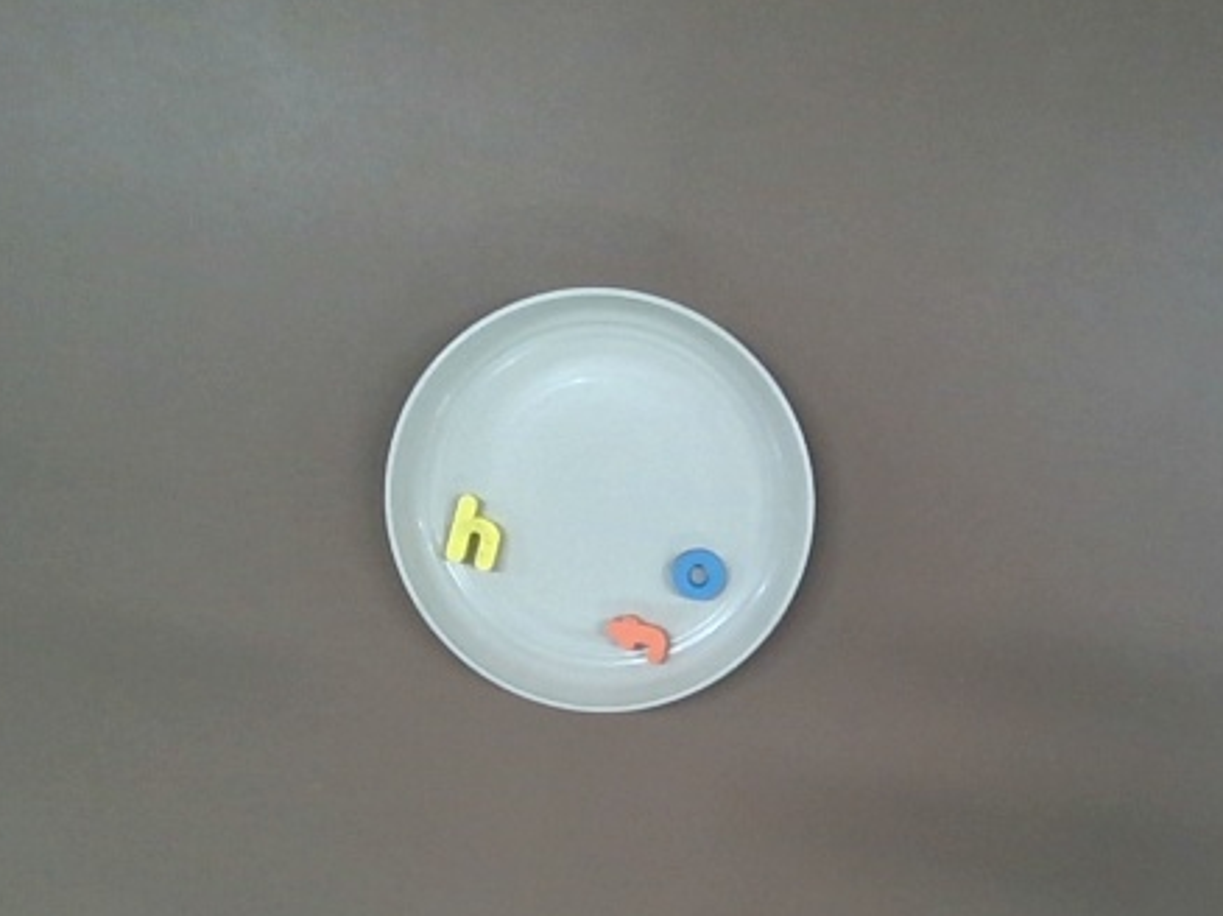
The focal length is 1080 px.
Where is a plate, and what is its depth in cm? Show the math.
Position in the image: (598, 478)
Edge pixels: (386, 499), (813, 499)
Size in pixels = 813 − 386 = 427 px
Physical size ≈ 19.9 cm
Depth = focal length × physical size / size in pixels = 1080 × 19.9 / 427 = 50.3 cm
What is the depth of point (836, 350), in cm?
50.8
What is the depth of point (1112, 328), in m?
0.51
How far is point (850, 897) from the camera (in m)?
0.57
